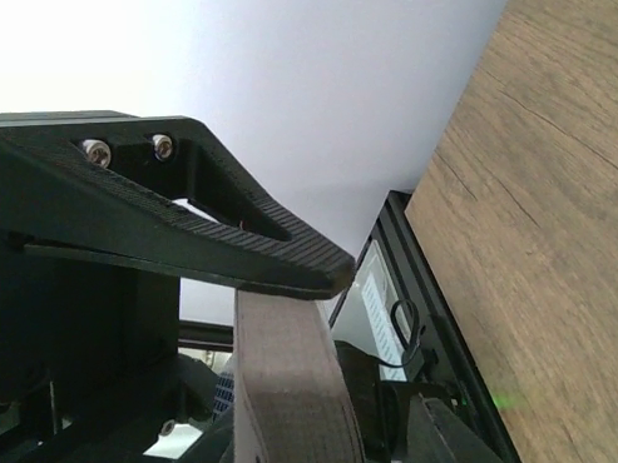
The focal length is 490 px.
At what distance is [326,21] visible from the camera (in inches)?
19.62

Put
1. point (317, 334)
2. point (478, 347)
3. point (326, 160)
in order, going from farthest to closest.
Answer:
point (326, 160) → point (478, 347) → point (317, 334)

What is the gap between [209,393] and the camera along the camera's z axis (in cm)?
16.5

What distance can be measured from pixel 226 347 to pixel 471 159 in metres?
0.413

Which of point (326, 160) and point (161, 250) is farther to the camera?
point (326, 160)

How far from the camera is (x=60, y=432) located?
0.458 feet

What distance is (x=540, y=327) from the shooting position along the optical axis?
0.329 m

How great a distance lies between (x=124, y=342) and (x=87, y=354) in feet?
0.046

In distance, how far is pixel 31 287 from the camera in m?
0.122

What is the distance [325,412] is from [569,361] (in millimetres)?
281

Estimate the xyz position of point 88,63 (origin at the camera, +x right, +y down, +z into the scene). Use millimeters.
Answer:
(-219, -167, 499)

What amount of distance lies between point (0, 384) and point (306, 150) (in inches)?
19.05

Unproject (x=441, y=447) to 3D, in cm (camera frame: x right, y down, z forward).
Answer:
(2.0, 3.2, 7.0)

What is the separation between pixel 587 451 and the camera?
274 mm

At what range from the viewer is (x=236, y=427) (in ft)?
0.249

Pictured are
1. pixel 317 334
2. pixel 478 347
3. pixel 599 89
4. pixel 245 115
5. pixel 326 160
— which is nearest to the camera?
pixel 317 334

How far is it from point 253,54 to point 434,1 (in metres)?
0.191

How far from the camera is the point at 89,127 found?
0.386 feet

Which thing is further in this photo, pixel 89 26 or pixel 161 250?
pixel 89 26

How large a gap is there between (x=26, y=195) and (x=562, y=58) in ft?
1.232

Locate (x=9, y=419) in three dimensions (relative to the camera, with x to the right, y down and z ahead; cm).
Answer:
(-8.6, 5.4, 14.0)

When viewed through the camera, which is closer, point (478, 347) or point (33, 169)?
point (33, 169)

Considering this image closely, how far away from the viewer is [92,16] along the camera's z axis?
1.555ft
